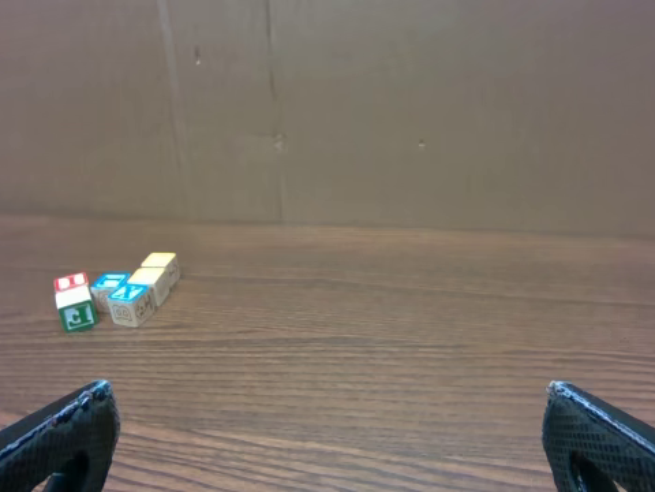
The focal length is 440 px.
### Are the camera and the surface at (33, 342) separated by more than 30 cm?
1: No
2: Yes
2

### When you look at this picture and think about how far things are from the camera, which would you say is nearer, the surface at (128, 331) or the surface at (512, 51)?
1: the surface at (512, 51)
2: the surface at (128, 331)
2

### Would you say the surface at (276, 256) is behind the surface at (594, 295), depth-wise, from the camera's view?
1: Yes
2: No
1

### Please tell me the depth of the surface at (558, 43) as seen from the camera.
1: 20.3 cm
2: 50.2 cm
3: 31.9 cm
2

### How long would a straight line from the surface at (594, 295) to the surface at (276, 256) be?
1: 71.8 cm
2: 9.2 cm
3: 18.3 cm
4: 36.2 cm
4

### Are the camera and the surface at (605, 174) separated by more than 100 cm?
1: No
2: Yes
1

